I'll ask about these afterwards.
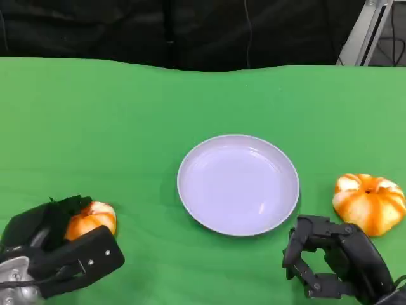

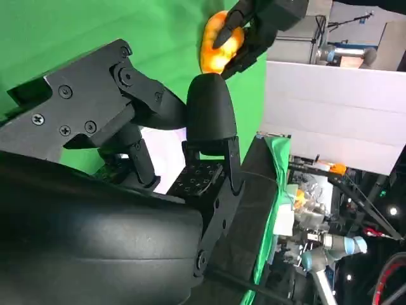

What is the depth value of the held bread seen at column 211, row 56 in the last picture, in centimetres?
37.4
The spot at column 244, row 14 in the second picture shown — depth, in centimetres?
34.3
